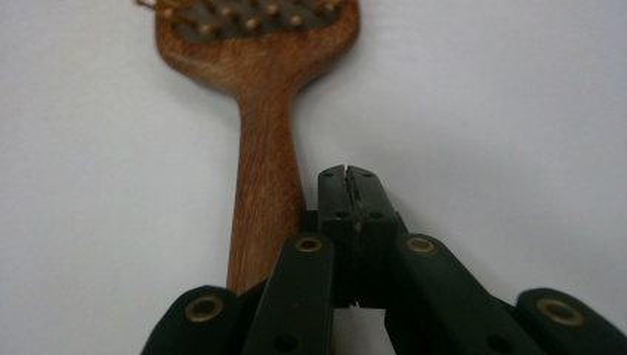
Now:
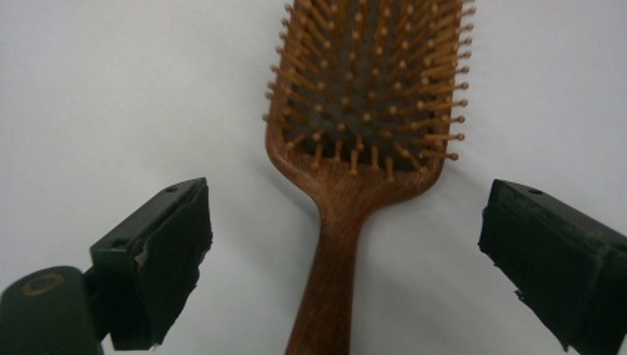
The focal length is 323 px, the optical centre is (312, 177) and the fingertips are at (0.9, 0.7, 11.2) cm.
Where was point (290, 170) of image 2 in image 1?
[187, 64]
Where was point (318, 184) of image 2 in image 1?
[224, 66]
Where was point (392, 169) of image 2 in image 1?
[303, 29]
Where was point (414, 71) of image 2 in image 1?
out of view
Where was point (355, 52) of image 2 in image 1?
out of view
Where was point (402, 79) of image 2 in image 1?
out of view
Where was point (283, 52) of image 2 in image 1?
out of view
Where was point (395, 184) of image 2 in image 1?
[312, 42]
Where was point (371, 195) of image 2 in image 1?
[288, 60]
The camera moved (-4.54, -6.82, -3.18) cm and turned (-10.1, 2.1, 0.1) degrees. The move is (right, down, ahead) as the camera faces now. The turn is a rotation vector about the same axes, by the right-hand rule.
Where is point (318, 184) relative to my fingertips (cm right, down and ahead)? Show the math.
In image 1: (224, 66)
Lens distortion: small
Without the rotation = (224, 66) rotated by (10.1, -2.1, -0.1) degrees = (203, -4)
Shift in y = -4 − 184 = -188 px
Pixels from centre = -4 − 177 = -181 px
Depth = (focal length × move down − pixels from centre × move ahead) ÷ shift = (323 × (-6.82) − (-181) × (-3.18)) ÷ (-188) = (-2202.86 − 575.58) ÷ (-188) = -2778.44 ÷ (-188) = 14.8 cm
Right of the camera = (x − centre x) × depth ÷ focal length = (318 − 312) × 14.8 ÷ 323 = 0.3 cm
Down from the camera = (y − centre y) × depth ÷ focal length = (184 − 177) × 14.8 ÷ 323 = 0.3 cm
Offset = (right, down, depth) − fingertips = (0.3, 0.3, 14.8) − (0.9, 0.7, 11.2) = (-0.6, -0.4, 3.6) cm
Between the fingers? no
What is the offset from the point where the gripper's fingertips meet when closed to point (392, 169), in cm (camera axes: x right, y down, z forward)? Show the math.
In image 1: (303, 29)
Lens distortion: small
Without the rotation = (303, 29) rotated by (10.1, -2.1, -0.1) degrees = (289, -47)
Shift in y = -47 − 169 = -216 px
Pixels from centre = -47 − 177 = -224 px
Depth = (focal length × move down − pixels from centre × move ahead) ÷ shift = (323 × (-6.82) − (-224) × (-3.18)) ÷ (-216) = (-2202.86 − 712.32) ÷ (-216) = -2915.18 ÷ (-216) = 13.5 cm
Right of the camera = (x − centre x) × depth ÷ focal length = (392 − 312) × 13.5 ÷ 323 = 3.3 cm
Down from the camera = (y − centre y) × depth ÷ focal length = (169 − 177) × 13.5 ÷ 323 = -0.3 cm
Offset = (right, down, depth) − fingertips = (3.3, -0.3, 13.5) − (0.9, 0.7, 11.2) = (2.4, -1.0, 2.3) cm
Between the fingers? no
